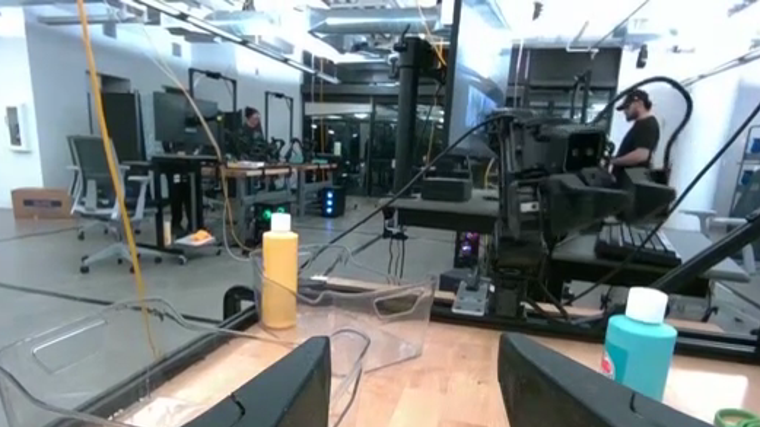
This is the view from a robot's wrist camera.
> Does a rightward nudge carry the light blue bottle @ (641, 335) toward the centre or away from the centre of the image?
Away from the centre.
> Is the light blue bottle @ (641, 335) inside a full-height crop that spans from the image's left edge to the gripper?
No.
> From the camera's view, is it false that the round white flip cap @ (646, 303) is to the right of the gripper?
No.
